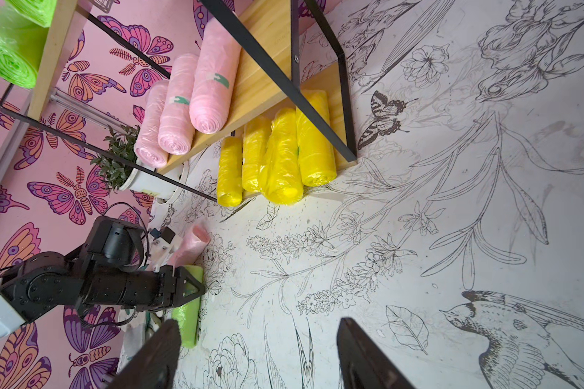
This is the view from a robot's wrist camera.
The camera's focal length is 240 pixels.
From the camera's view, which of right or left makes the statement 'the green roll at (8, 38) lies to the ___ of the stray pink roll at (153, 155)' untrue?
right
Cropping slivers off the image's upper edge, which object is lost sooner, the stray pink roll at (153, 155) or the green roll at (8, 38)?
the green roll
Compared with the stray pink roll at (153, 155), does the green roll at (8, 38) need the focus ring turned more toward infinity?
no
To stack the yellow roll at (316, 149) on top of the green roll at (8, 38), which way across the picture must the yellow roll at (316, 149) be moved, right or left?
left
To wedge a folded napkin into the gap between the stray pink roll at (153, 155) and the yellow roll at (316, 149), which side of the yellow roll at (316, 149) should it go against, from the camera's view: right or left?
left
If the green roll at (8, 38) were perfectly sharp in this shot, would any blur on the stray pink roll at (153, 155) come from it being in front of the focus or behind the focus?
behind the focus
